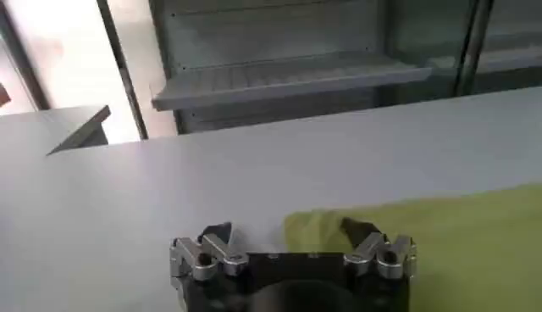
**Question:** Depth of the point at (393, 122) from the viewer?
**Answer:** 363 millimetres

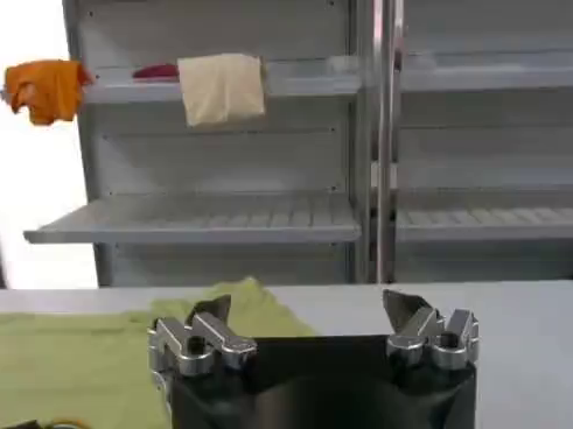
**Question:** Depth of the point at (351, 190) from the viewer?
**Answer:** 1230 millimetres

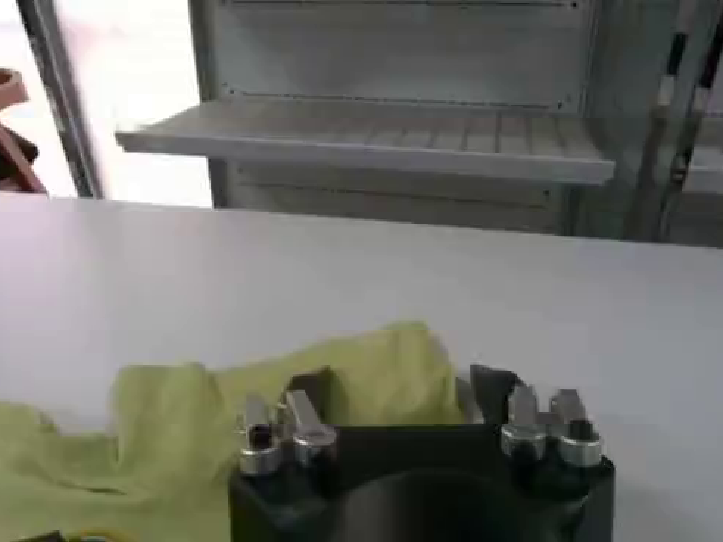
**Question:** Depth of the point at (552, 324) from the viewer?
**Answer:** 265 millimetres

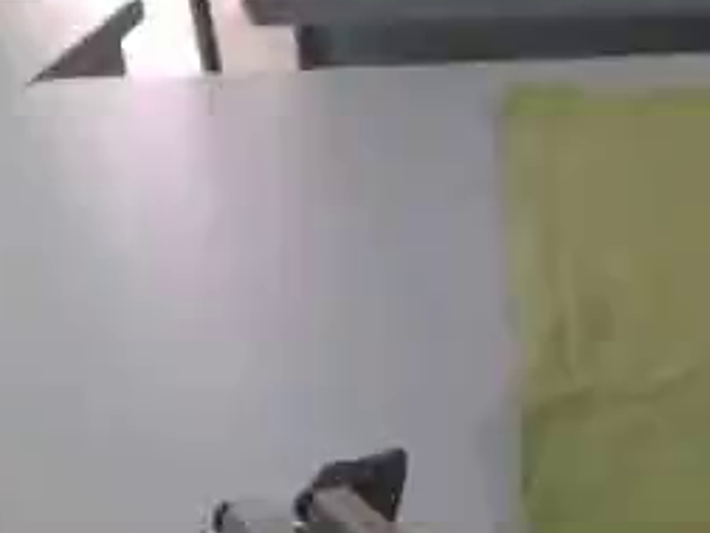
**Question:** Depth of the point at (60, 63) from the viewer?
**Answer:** 721 millimetres

